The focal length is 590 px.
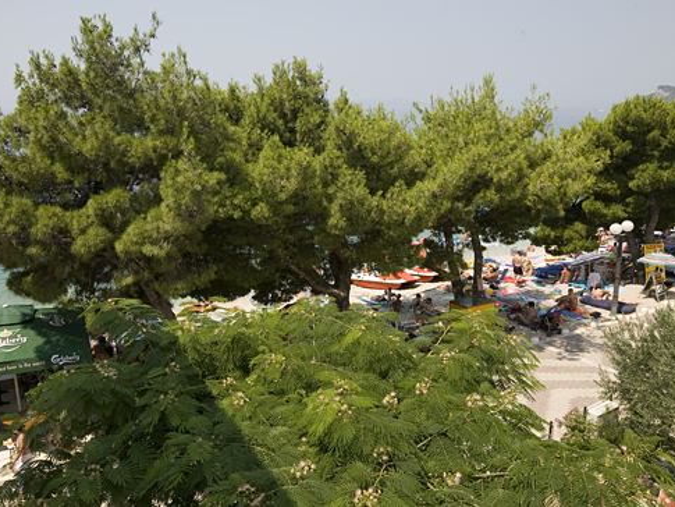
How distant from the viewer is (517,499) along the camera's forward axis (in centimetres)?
487

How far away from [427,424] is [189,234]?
333 inches

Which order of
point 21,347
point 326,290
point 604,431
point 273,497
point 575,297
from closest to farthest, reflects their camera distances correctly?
point 273,497 < point 604,431 < point 21,347 < point 326,290 < point 575,297

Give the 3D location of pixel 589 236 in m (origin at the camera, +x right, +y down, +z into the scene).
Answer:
(10.04, -0.70, 24.08)

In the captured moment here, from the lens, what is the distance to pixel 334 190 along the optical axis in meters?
14.4

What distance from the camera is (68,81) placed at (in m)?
12.4

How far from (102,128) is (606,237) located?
36.4 metres

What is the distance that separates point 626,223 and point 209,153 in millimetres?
12810

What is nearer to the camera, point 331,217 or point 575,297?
point 331,217

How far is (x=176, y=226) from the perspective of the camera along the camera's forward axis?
11.9m

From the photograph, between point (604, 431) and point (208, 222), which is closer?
point (604, 431)

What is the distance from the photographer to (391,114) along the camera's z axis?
1797 centimetres

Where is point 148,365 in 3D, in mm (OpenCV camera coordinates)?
(-2325, 1376, 7104)

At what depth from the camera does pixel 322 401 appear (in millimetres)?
5371

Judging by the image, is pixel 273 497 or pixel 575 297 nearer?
pixel 273 497

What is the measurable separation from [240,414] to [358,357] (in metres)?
1.59

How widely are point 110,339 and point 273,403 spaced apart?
115 inches

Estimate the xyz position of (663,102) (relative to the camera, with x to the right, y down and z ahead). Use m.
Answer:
(12.47, -5.80, 23.27)

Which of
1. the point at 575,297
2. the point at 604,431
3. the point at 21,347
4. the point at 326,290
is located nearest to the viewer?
the point at 604,431

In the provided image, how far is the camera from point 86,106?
12.8 m

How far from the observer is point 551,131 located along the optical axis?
20.8 metres

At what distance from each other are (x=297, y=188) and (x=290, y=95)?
3602 mm

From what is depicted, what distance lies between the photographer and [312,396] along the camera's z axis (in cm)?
568
